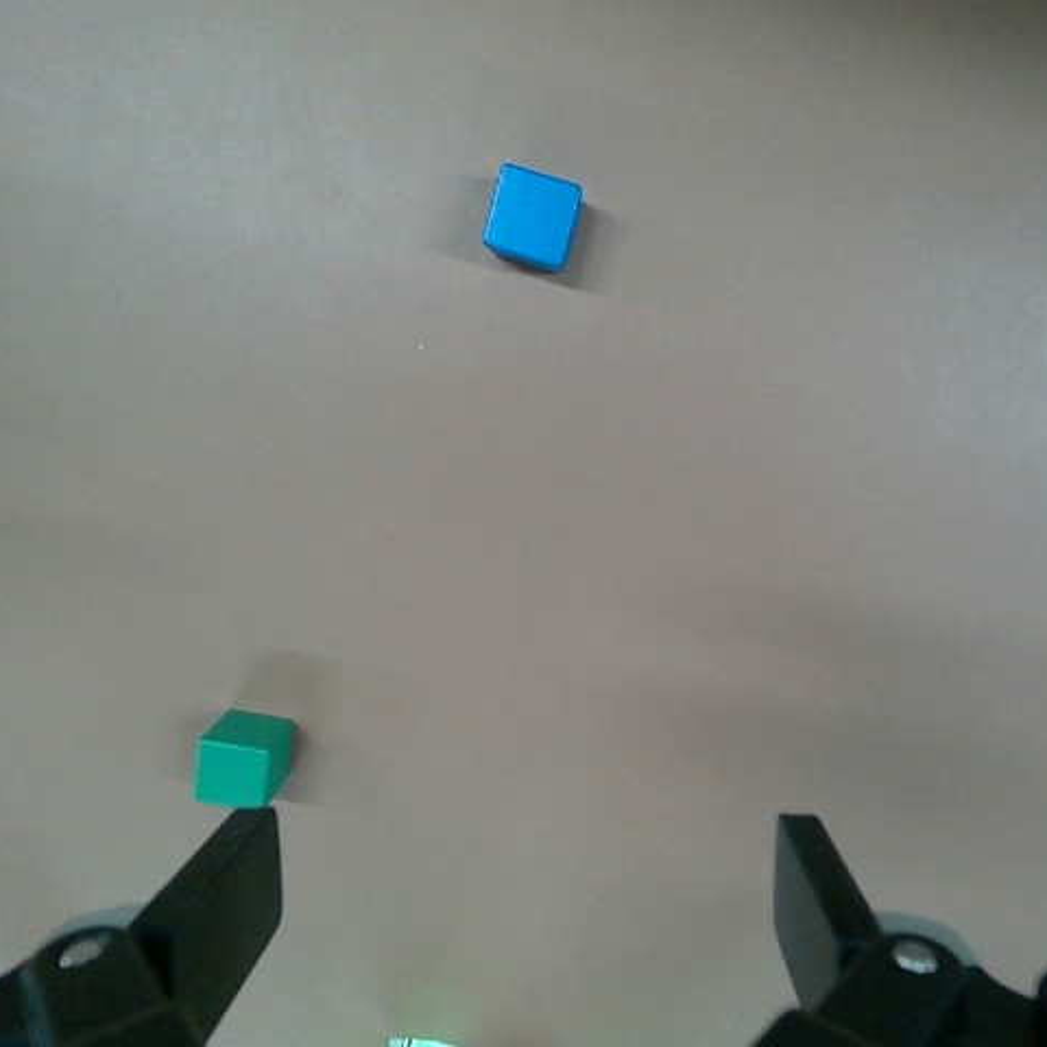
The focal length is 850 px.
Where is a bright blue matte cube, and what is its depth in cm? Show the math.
Position in the image: (535, 208)
Edge pixels: (521, 262), (544, 175)
Size in pixels = √((544 − 521)² + (262 − 175)²) = 90 px
Actual size ≈ 5.2 cm
Depth = focal length × actual size ÷ size in pixels = 850 × 5.2 ÷ 90 = 49.1 cm
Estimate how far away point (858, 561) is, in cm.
60.5
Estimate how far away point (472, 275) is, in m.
0.560
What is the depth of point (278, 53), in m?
0.529
